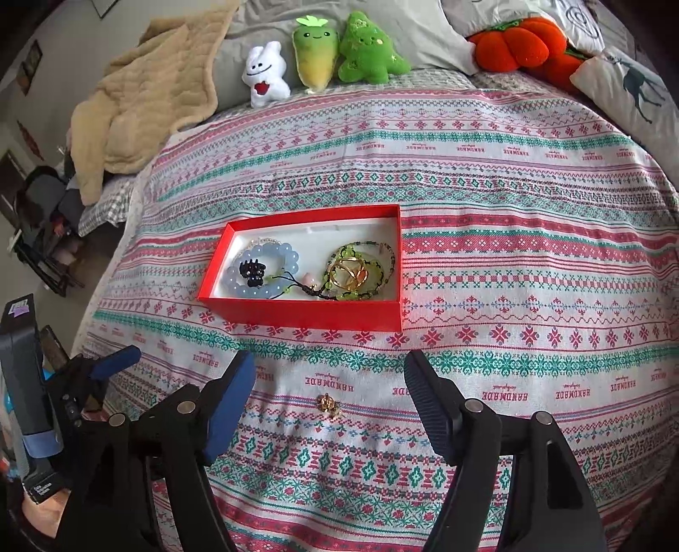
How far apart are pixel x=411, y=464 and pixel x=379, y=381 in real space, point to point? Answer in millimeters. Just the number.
77
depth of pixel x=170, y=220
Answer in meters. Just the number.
0.432
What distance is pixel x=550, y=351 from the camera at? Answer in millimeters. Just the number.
169
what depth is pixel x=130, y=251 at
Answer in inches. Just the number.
17.5
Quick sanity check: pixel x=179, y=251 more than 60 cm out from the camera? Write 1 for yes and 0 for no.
0
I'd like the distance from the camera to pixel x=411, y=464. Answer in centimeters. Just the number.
16.4
